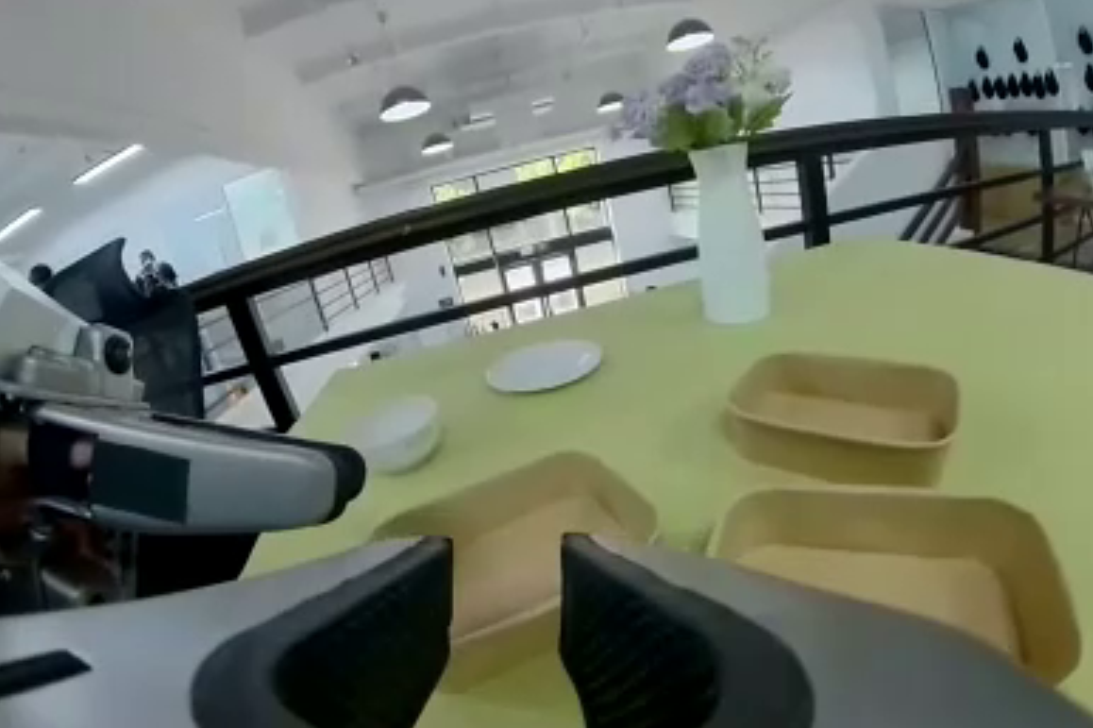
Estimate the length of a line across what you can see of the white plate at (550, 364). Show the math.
Real size ≈ 15.3 cm
Edge pixels: (487, 375), (602, 358)
Size in pixels = √((602 - 487)² + (375 - 358)²) = 116 px
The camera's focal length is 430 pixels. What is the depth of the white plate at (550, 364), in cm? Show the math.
Distance = focal length · real size / size in pixels = 430 · 15.3 / 116 = 56.7 cm
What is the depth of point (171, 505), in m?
0.105
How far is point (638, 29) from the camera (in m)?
4.777
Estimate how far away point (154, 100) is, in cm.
247.9
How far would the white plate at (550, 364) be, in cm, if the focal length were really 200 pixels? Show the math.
Distance = focal length · real size / size in pixels = 200 · 15.3 / 116 = 26.4 cm
